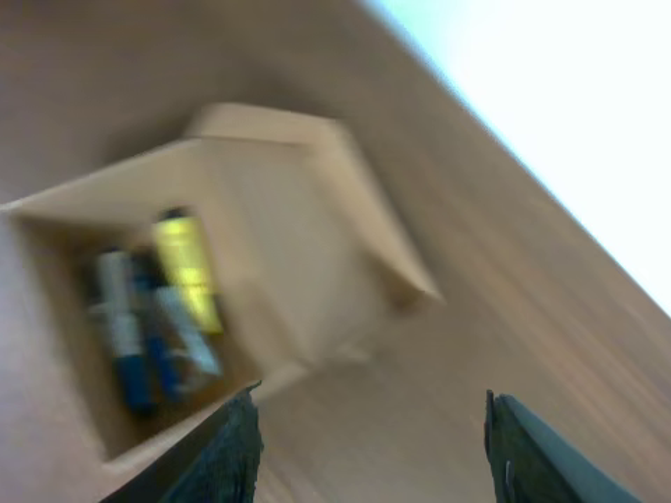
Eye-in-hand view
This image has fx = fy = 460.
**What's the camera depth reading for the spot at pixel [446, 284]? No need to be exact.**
Roughly 444 millimeters

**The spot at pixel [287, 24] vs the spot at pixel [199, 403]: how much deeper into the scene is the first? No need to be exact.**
Roughly 126 millimeters

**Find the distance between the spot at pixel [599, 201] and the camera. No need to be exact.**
Roughly 448 millimeters

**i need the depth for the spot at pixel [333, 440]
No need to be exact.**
Roughly 394 millimeters

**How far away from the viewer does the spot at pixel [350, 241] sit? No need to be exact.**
Roughly 448 millimeters

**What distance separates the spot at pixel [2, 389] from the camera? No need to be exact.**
Roughly 385 millimeters

